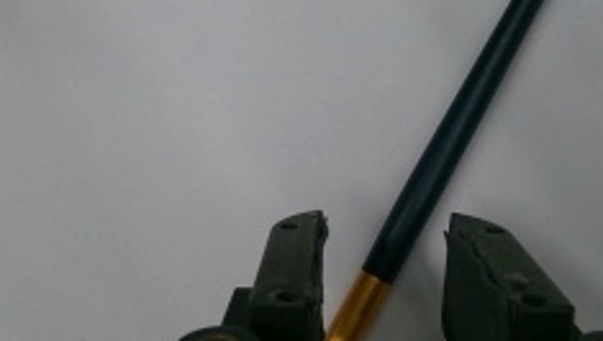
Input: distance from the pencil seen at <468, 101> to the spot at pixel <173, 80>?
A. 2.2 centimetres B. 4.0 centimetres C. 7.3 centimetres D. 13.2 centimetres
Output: C. 7.3 centimetres
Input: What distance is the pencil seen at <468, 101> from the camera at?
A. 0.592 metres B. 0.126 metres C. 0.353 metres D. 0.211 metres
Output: B. 0.126 metres
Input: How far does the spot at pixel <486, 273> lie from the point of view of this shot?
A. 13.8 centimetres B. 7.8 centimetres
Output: B. 7.8 centimetres
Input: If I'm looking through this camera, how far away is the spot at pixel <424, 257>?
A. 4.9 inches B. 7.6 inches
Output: A. 4.9 inches
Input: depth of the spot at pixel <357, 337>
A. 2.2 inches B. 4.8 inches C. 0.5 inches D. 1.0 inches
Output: B. 4.8 inches
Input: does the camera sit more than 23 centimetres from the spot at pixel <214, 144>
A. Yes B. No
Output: B. No
